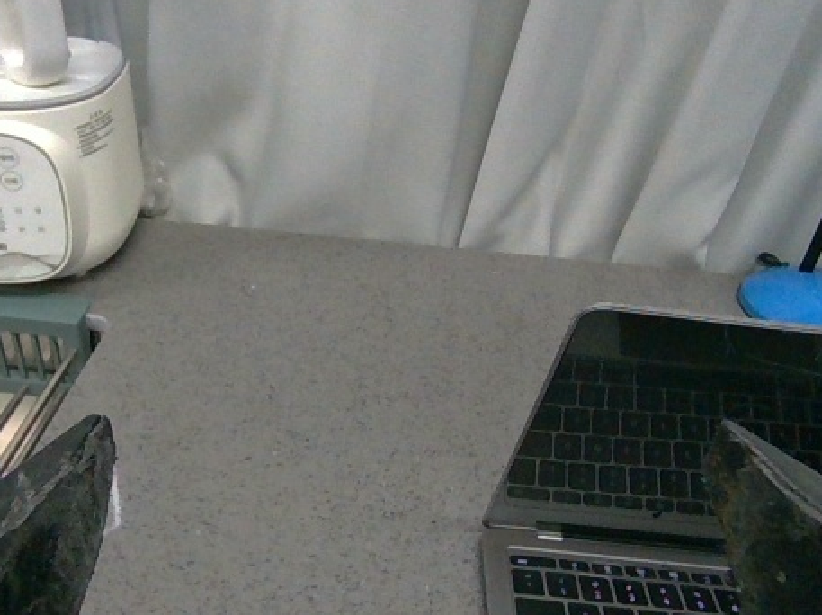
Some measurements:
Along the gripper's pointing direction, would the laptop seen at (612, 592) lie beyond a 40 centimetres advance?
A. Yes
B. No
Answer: B
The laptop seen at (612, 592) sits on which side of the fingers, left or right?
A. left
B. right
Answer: B
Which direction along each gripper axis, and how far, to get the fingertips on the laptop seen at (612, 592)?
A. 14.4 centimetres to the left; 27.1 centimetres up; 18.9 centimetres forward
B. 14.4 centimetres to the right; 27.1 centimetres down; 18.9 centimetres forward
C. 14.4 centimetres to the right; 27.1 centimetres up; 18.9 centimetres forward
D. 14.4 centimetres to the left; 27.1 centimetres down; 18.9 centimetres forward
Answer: B
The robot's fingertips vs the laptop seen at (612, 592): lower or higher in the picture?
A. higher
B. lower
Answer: A
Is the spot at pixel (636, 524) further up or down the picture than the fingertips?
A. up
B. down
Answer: B
